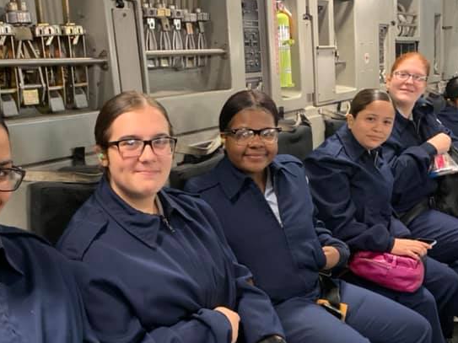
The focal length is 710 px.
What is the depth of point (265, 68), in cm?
271.5
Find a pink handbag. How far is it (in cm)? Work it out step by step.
Position in the image: (388, 270)
Edge pixels: (349, 260), (423, 278)
Size in pixels = sqrt((423 - 349)**2 + (278 - 260)**2) = 76 px
True size ~ 23.2 cm
Distance from the camera = focal length * true size / size in pixels = 710 * 23.2 / 76 = 216.7 cm
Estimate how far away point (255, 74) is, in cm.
273.7
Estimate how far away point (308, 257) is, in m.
1.912
